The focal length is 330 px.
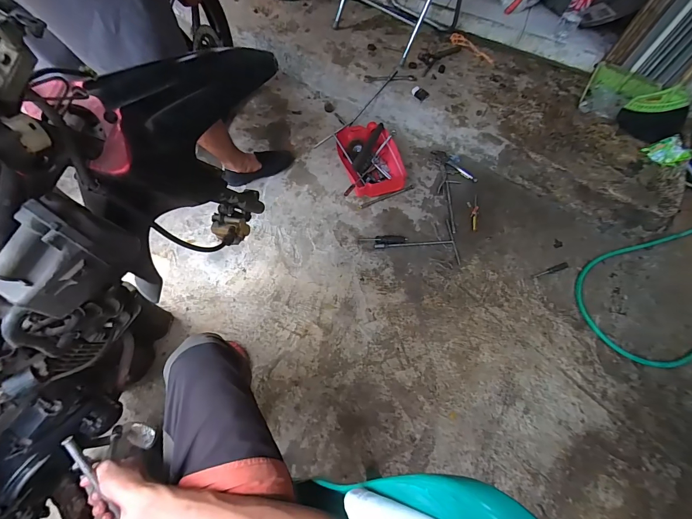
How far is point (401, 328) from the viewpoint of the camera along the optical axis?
1.077 metres

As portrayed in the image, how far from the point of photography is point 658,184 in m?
1.233

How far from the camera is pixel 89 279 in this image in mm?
487

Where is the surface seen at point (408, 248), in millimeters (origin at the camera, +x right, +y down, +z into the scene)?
(230, -42, 1216)

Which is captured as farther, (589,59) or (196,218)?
(589,59)

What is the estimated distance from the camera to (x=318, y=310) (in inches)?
42.79

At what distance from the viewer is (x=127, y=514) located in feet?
1.309

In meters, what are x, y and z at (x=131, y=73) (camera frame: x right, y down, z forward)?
(-0.322, -0.279, 0.497)

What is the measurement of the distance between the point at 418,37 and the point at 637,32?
863 mm

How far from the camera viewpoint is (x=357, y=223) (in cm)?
124.4

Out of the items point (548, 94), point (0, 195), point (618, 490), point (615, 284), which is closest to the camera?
point (0, 195)

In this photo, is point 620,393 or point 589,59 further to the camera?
point 589,59

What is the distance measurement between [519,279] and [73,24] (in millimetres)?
1379

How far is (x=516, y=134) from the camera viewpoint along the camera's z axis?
4.237 feet

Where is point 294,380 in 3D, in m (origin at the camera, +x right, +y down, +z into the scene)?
(-0.154, 0.362, 0.988)

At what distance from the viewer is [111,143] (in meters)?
0.446

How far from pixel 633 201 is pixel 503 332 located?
70.8 cm

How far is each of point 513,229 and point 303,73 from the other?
3.638ft

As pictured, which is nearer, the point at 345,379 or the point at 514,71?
the point at 345,379

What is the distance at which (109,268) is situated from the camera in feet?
1.693

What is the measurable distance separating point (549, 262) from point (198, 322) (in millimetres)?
1226

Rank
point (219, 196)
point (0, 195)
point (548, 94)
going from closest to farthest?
point (0, 195) < point (219, 196) < point (548, 94)

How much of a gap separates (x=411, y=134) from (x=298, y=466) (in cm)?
129.5
